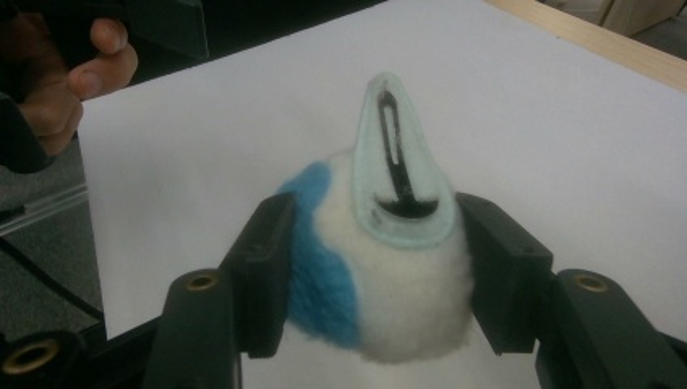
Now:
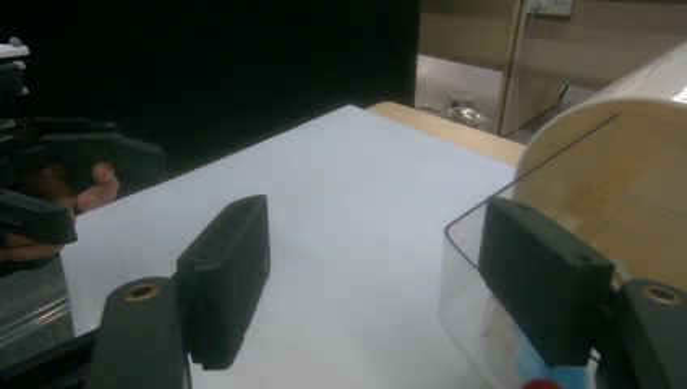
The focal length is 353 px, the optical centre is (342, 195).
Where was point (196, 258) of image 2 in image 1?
on the gripper
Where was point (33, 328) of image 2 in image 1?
[80, 200]
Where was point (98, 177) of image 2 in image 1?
[100, 44]
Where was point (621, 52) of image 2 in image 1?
out of view
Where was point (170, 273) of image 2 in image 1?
[211, 187]
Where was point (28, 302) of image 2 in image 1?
[74, 174]
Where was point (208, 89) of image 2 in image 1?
out of view
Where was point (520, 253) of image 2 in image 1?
on the gripper
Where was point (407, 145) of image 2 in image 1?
[527, 47]
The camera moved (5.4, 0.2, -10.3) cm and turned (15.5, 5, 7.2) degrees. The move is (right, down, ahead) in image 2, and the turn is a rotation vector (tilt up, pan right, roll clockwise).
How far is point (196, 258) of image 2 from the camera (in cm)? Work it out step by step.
In image 1: it moves with the camera, so can't triangulate
Depth by eye ≈ 6.8 cm
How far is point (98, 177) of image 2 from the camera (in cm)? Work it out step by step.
In image 1: (100, 44)
Lens distortion: small
Corrected for the turn = (100, 44) rotated by (-15.5, -5, -7.2) degrees = (58, 174)
Parallax in x = 58 - 98 = -40 px
Pixels from centre = 58 - 342 = -284 px
Depth = (focal length × move right - pixels from centre × move ahead) / parallax = (353 × 5.4 - (-284) × (-10.3)) / (-40) = (1906.2 - 2925.2) / (-40) = -1019 / (-40) = 25.5 cm
